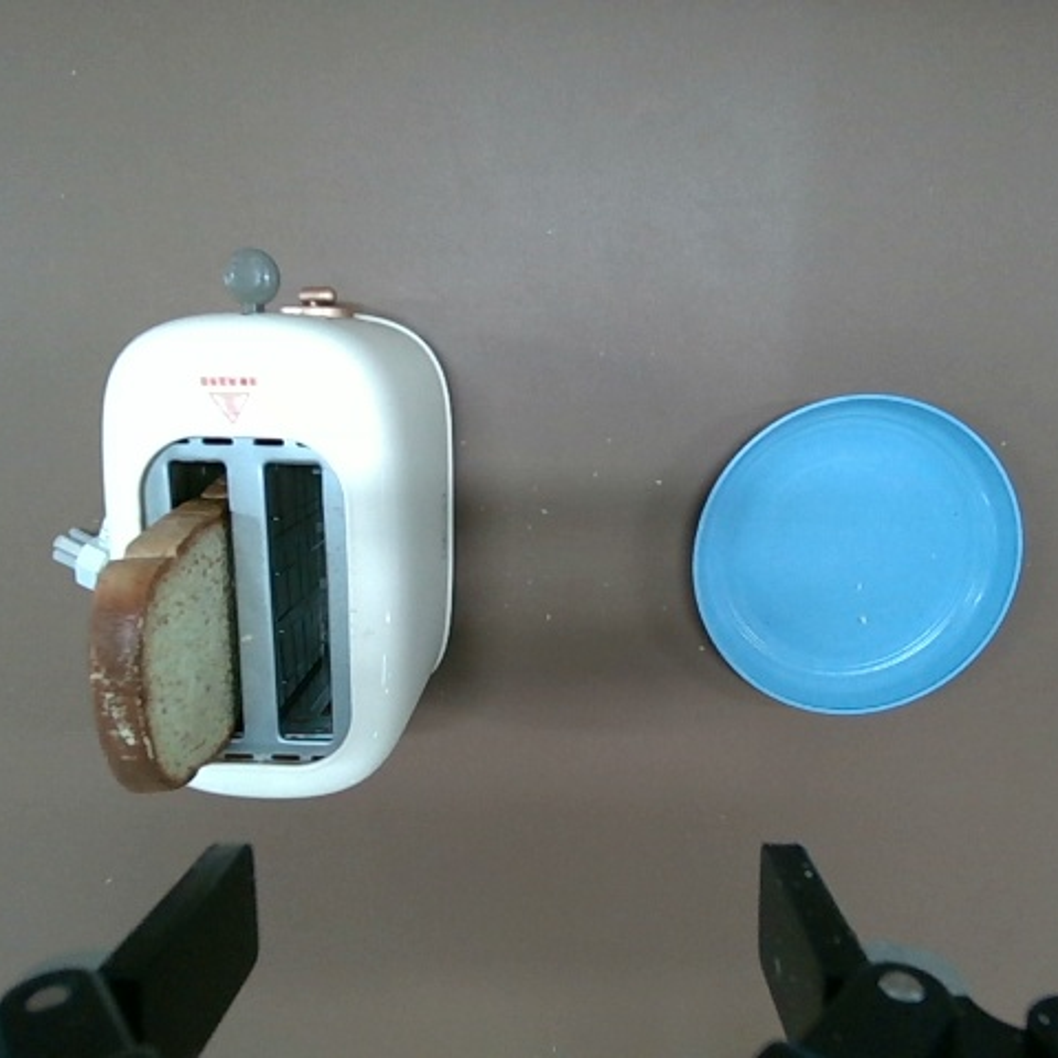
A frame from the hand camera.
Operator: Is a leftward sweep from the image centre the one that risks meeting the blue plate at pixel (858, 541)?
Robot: no
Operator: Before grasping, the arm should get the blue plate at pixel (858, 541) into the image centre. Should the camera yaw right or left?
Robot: right
